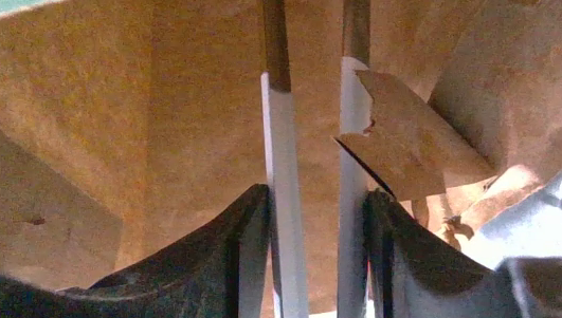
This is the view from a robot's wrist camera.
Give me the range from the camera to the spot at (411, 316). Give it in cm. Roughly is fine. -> 6cm, roughly.
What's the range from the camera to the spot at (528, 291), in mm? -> It's 32mm away.
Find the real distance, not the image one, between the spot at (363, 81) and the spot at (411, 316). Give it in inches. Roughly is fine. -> Estimated: 3in.
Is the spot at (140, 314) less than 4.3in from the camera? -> Yes
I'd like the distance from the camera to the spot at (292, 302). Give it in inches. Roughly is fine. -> 5in from the camera.
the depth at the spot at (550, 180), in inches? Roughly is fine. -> Maybe 5in.
